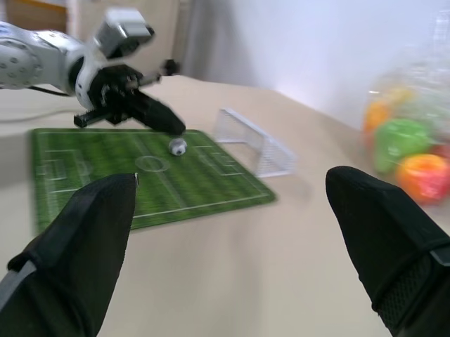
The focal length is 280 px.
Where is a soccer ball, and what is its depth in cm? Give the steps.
Location: (178, 147)
Opposite edges: (168, 146), (186, 146)
Size in pixels = 186 - 168 = 18 px
Real size ~ 2.4 cm
Depth = focal length * real size / size in pixels = 280 * 2.4 / 18 = 37.3 cm
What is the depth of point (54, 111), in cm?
39.0
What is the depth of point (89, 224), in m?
0.067
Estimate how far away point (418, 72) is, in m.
0.412
